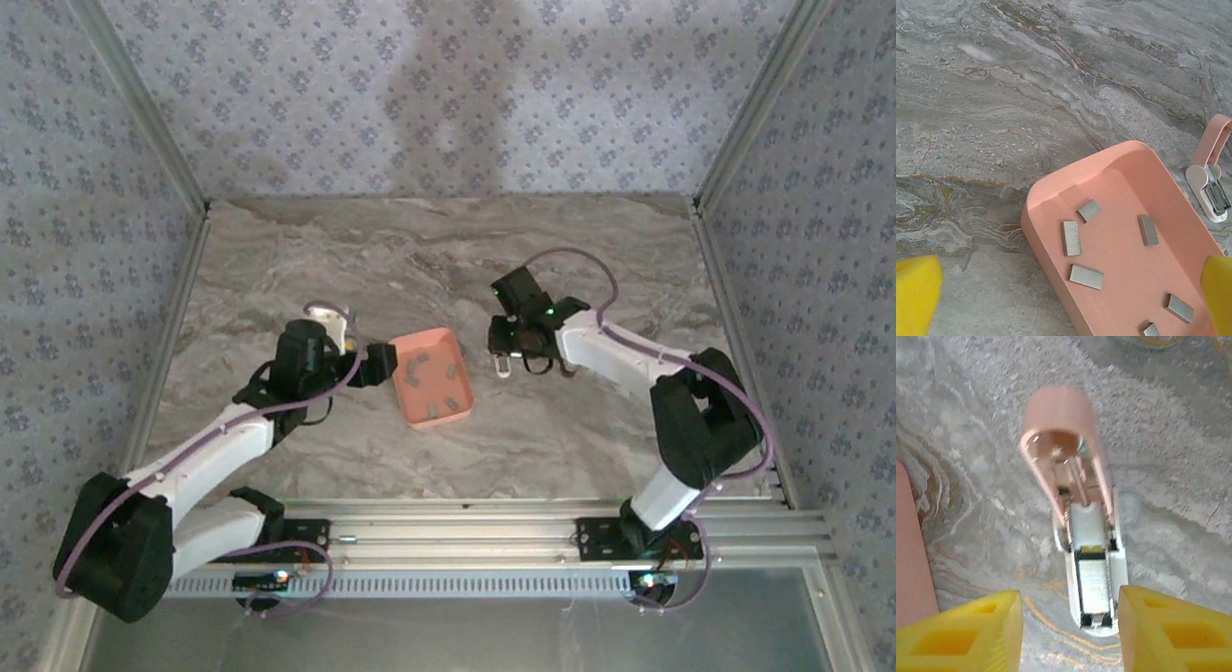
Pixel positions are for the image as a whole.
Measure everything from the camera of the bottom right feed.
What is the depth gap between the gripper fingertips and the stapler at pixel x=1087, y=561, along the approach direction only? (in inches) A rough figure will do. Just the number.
2

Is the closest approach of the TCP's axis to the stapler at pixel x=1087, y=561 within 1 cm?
nope

